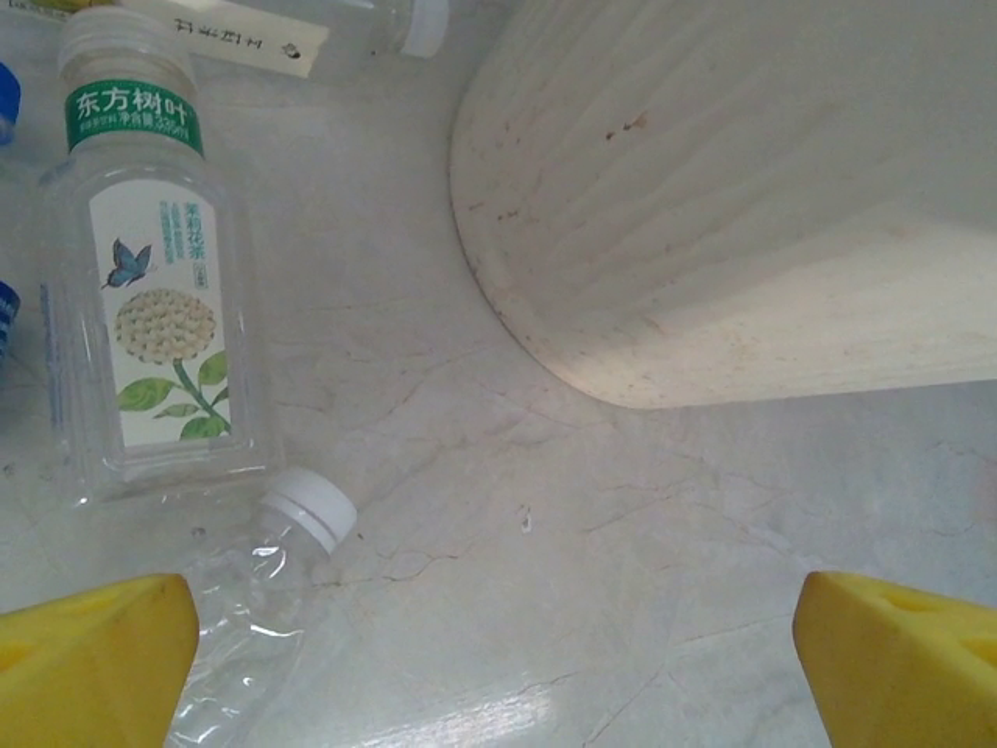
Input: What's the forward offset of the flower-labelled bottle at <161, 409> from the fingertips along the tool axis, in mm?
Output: 71
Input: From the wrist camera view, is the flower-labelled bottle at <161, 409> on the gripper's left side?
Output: yes
